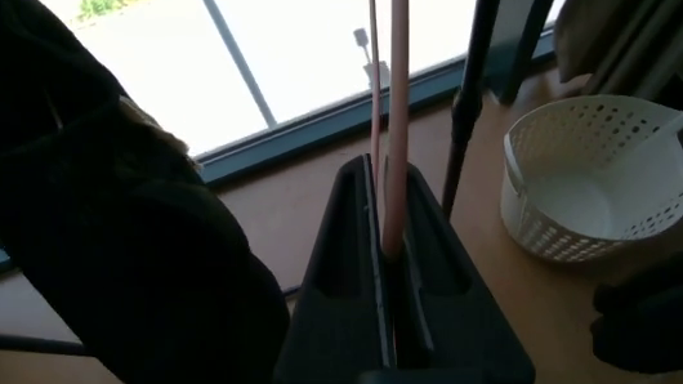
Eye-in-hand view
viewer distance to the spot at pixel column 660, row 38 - 109.0 centimetres.
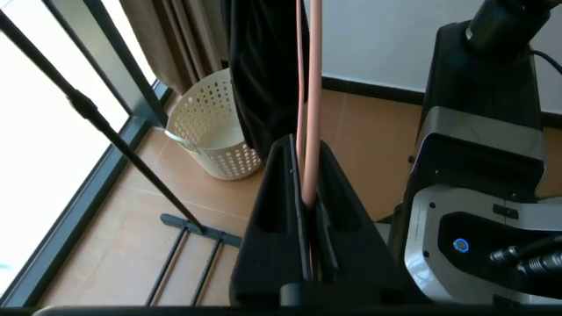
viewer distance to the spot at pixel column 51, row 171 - 122.7 centimetres.
